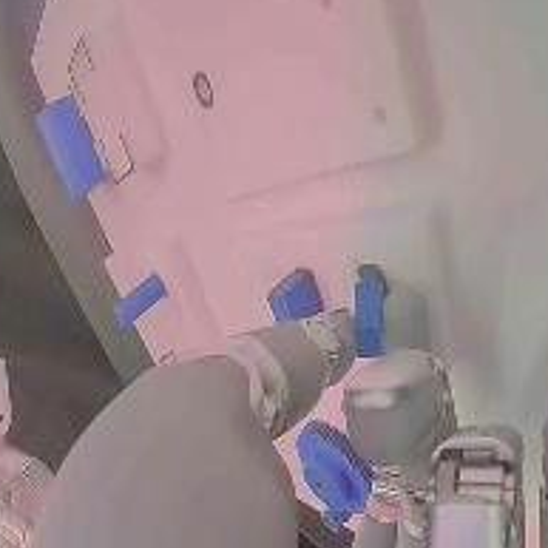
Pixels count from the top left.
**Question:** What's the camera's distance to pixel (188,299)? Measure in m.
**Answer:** It's roughly 0.267 m from the lens.

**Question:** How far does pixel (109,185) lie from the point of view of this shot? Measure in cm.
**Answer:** The camera is 31.0 cm from pixel (109,185).

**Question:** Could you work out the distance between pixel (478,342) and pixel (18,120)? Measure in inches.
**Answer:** About 22.7 in.

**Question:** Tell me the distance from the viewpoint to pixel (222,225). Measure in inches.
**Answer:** Maybe 8.4 in.

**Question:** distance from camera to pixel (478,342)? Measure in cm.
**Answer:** Looks like 12.3 cm.

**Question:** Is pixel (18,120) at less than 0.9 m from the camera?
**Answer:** Yes

